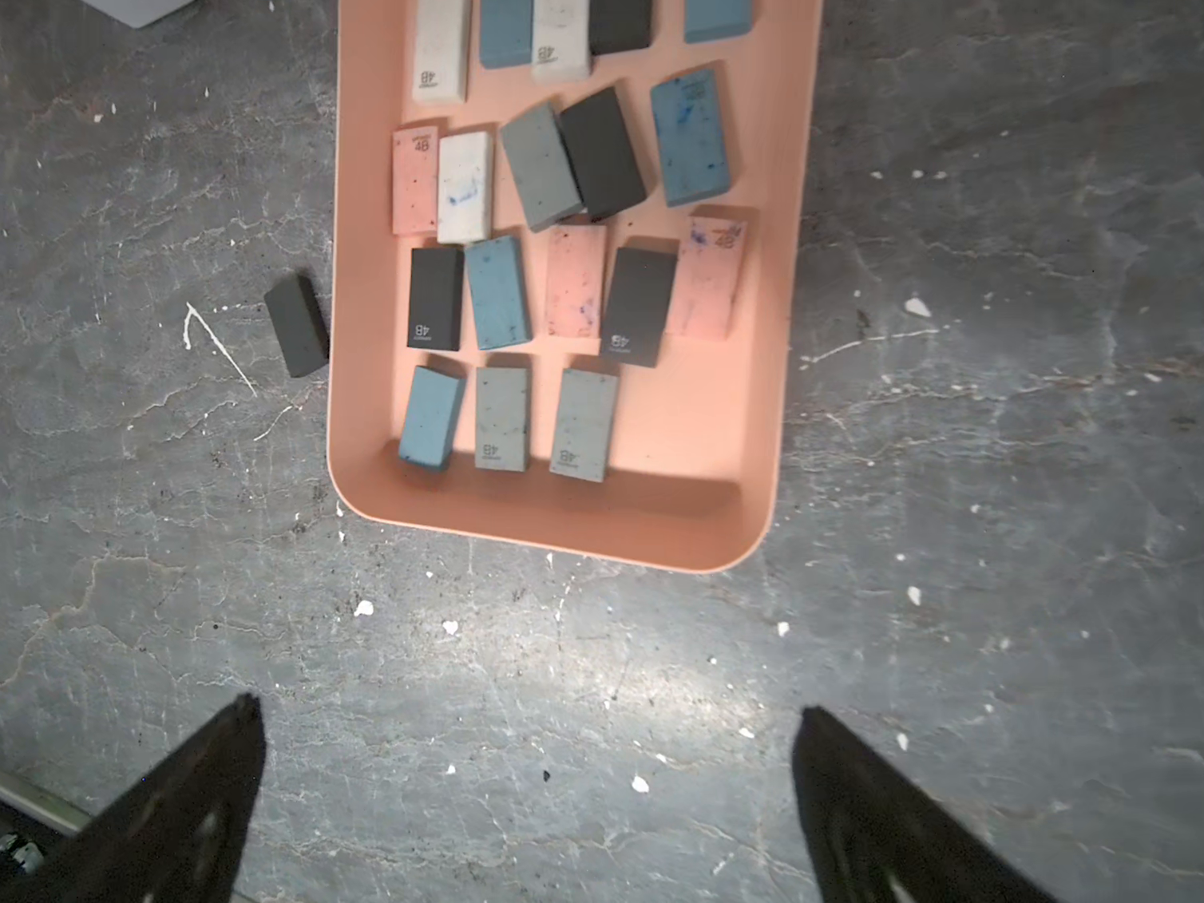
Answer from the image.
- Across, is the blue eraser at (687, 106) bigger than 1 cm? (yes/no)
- Yes
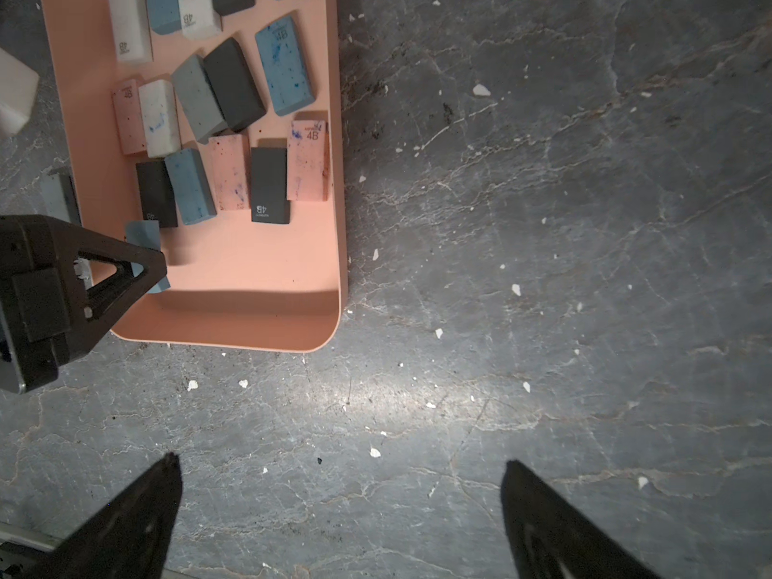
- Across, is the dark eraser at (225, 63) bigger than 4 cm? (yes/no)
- No
